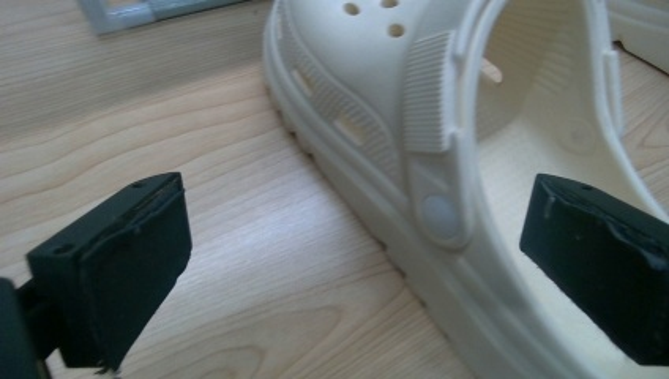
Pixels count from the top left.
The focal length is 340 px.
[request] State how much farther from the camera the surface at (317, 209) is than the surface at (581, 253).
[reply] Roughly 104 millimeters farther from the camera.
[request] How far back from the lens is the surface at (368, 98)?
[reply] Close to 135 millimeters.
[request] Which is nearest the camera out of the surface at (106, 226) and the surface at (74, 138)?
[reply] The surface at (106, 226), it seems.
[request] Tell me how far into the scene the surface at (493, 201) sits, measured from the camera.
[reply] Roughly 189 millimeters.
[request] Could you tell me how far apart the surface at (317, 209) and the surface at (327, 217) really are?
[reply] They're about 6 millimeters apart.
